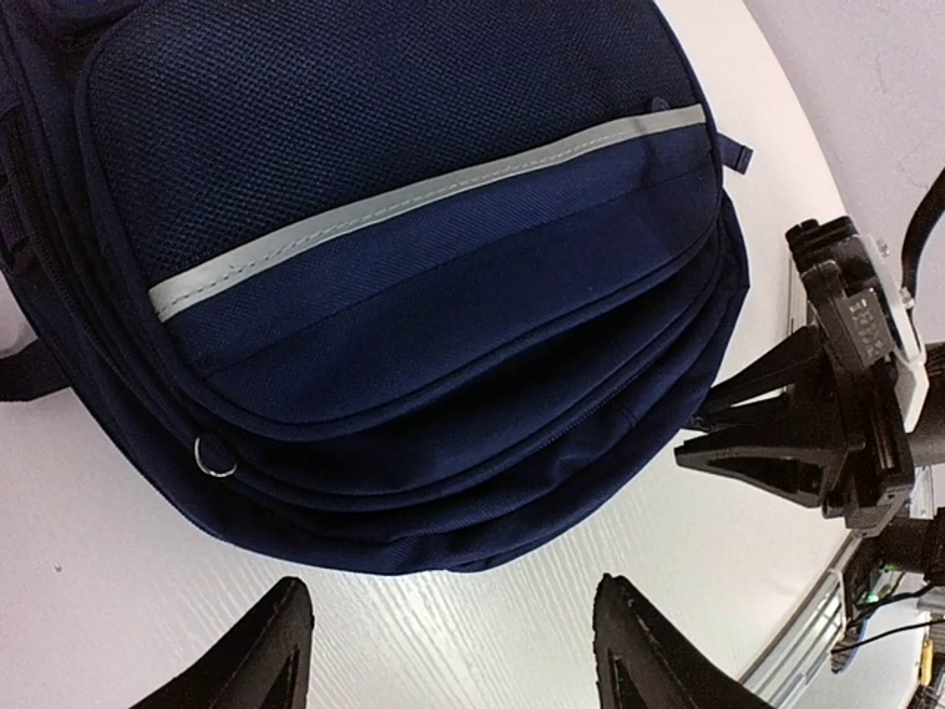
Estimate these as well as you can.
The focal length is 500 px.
| the black strap at x=31, y=375 along-axis offset from the gripper tips | 8.0 centimetres |
| planar gripper move to the black strap at x=31, y=375 | 18.8 centimetres to the left; 0.4 centimetres up |
| fingertips to the bag at x=389, y=276 | 2.0 centimetres to the left; 4.6 centimetres up; 6.6 centimetres forward |
